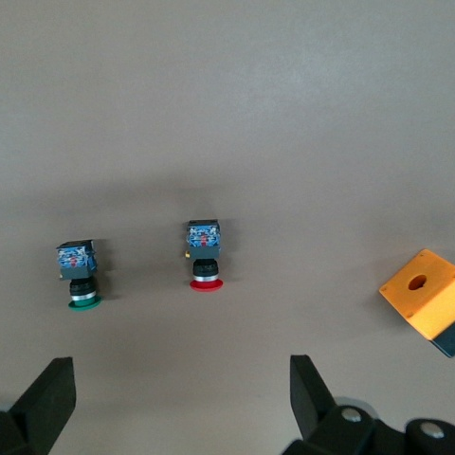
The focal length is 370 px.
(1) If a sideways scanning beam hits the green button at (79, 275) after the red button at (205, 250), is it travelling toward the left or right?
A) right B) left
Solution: B)
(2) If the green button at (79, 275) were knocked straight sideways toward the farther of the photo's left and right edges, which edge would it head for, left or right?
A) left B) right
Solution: B)
